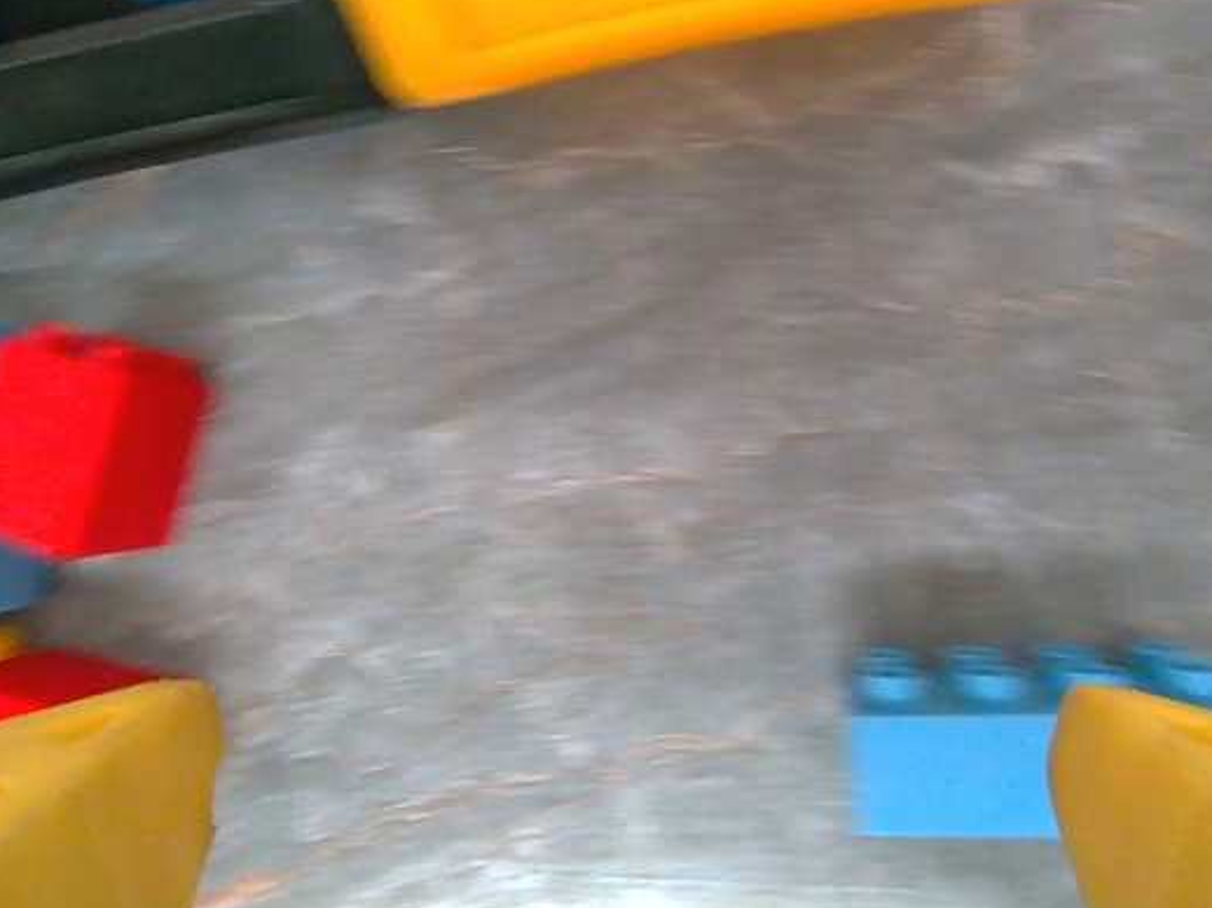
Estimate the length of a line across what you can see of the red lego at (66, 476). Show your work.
Real span ≈ 4.6 cm
Opposite edges: (43, 556), (109, 337)
Apparent span = √((109 − 43)² + (556 − 337)²) = 229 px
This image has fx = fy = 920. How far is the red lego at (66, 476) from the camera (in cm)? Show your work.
Depth = focal length × real span ÷ apparent span = 920 × 4.6 ÷ 229 = 18.5 cm
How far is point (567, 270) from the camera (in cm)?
19.6
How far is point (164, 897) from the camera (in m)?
0.08
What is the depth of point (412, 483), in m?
0.20
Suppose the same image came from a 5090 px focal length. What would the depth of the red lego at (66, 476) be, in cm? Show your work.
Depth = focal length × real span ÷ apparent span = 5090 × 4.6 ÷ 229 = 102.2 cm
